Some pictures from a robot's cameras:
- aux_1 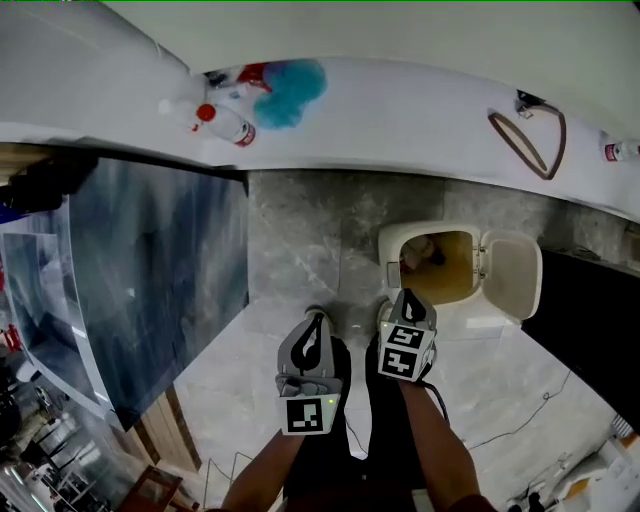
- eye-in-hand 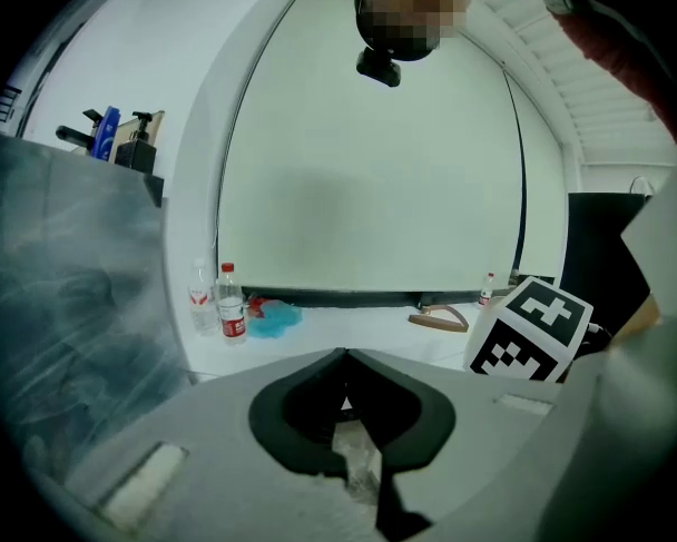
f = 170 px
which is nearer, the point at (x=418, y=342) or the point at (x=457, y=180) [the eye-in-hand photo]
The point at (x=418, y=342).

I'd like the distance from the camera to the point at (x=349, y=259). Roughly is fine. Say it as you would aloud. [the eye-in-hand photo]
Twenty-four inches.

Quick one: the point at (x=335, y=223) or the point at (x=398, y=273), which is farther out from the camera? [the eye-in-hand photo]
The point at (x=398, y=273).

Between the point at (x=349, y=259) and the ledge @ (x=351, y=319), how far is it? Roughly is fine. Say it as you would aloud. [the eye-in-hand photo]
Nine inches.

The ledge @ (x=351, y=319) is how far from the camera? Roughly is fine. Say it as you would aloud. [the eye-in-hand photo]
Twenty-six inches.

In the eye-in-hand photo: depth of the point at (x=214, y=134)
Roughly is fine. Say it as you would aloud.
Thirteen inches.

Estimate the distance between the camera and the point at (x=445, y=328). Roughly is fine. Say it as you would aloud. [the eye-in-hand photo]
Twenty-four inches.

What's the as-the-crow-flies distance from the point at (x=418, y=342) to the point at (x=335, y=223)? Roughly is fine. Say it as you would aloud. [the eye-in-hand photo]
Twenty inches.

